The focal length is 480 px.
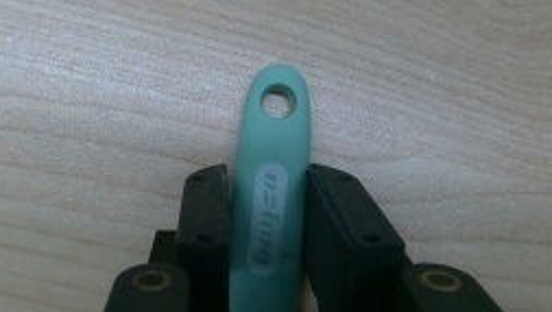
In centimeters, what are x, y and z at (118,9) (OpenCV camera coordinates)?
(-3.8, -3.5, 11.1)

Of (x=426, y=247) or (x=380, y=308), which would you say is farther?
(x=426, y=247)

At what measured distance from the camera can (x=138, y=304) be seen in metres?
0.062

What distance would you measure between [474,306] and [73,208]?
86 millimetres

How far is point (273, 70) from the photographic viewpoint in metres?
0.111

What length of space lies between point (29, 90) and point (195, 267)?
2.67 inches

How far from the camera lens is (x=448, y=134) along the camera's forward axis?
11.7 centimetres

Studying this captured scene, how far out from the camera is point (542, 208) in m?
0.118

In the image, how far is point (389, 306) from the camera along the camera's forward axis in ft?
0.248

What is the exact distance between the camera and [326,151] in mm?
113

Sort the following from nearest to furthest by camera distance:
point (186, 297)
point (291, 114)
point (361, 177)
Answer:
point (186, 297), point (291, 114), point (361, 177)

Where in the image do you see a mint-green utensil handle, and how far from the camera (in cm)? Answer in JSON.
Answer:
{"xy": [278, 132], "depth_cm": 9.1}

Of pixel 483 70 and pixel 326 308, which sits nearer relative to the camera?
pixel 326 308

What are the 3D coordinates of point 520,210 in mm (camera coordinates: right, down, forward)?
(57, 13, 118)

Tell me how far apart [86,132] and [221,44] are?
3.8 centimetres

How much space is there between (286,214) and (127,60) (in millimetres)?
54

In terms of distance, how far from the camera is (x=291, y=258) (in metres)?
0.090

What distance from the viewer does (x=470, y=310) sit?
0.213 ft
